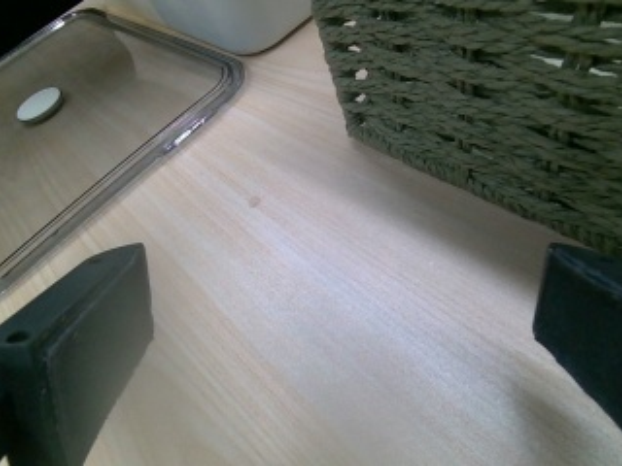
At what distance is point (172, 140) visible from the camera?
0.231 m

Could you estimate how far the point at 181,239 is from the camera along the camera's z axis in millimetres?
188

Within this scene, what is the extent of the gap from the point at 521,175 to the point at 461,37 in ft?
0.152

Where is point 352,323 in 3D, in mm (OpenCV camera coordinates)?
(14, 30, 140)

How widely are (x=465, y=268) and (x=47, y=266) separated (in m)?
0.192

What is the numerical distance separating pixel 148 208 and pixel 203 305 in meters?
0.071

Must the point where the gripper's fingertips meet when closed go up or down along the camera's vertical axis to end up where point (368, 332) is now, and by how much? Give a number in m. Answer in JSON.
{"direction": "down", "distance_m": 0.026}

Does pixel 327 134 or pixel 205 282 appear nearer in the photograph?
pixel 205 282

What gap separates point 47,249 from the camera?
21.1cm

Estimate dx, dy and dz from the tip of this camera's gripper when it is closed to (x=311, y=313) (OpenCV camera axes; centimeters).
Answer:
(-0.7, 2.2, 3.4)

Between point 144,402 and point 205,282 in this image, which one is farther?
point 205,282

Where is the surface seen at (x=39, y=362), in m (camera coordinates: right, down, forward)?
(-0.037, 0.018, 0.057)

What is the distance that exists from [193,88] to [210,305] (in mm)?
157

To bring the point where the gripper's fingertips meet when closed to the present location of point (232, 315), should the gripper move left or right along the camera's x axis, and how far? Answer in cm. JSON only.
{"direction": "left", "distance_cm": 3.6}

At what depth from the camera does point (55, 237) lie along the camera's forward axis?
21.2 centimetres

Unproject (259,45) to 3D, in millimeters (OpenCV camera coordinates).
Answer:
(-31, -114, 255)

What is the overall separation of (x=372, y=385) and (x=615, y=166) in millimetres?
88

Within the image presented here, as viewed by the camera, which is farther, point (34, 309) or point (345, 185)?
point (345, 185)

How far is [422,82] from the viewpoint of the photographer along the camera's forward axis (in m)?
0.135

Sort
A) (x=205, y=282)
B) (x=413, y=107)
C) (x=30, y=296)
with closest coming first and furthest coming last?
1. (x=413, y=107)
2. (x=205, y=282)
3. (x=30, y=296)

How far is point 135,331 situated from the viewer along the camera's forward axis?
8.3 centimetres

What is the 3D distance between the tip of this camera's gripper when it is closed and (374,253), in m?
0.044

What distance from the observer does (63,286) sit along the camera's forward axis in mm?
72

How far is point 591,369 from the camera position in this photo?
0.252 ft

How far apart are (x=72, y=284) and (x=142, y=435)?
9.0 cm

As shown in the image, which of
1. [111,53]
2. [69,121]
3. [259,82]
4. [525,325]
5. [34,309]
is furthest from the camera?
[111,53]

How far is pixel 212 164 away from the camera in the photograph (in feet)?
0.696
